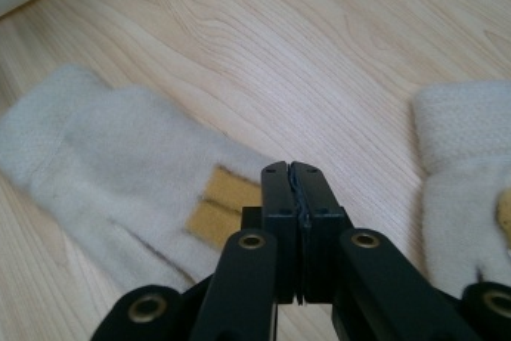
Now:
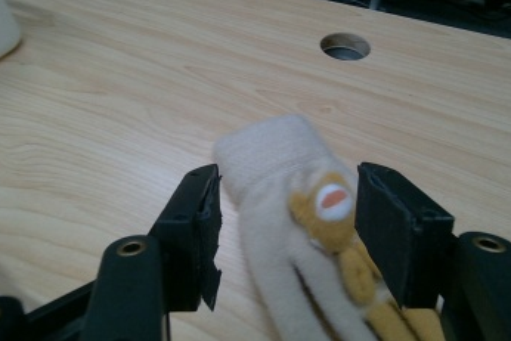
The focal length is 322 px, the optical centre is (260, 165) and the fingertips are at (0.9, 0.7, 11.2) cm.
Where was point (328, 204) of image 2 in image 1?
out of view
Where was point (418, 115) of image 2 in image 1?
out of view
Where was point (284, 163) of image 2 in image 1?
[509, 148]
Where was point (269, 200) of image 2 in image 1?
[475, 185]
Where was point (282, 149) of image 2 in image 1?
out of view
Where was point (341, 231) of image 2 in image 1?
out of view
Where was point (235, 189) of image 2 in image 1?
[432, 154]
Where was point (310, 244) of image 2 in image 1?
[507, 255]
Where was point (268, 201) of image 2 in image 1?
[472, 186]
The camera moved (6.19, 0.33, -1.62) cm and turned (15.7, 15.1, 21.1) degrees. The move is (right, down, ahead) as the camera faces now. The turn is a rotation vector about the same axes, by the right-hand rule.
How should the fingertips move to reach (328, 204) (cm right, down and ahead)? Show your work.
Match in image 1: out of view, so can't triangulate
Depth by eye ≈ 17.7 cm
Right of the camera = (x - centre x) · depth / focal length = (328 - 260) · 17.7 / 322 = 3.7 cm
Down from the camera = (y - centre y) · depth / focal length = (204 - 165) · 17.7 / 322 = 2.1 cm
Offset = (right, down, depth) - fingertips = (3.7, 2.1, 17.7) - (0.9, 0.7, 11.2) = (2.8, 1.4, 6.5) cm
Is that point where the fingertips would close? no
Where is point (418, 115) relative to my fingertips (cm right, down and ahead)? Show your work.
Match in image 1: out of view, so can't triangulate
Depth by eye ≈ 26.0 cm
Right of the camera = (x - centre x) · depth / focal length = (418 - 260) · 26.0 / 322 = 12.8 cm
Down from the camera = (y - centre y) · depth / focal length = (115 - 165) · 26.0 / 322 = -4.0 cm
Offset = (right, down, depth) - fingertips = (12.8, -4.0, 26.0) - (0.9, 0.7, 11.2) = (11.9, -4.7, 14.8) cm
Is that point where the fingertips would close? no
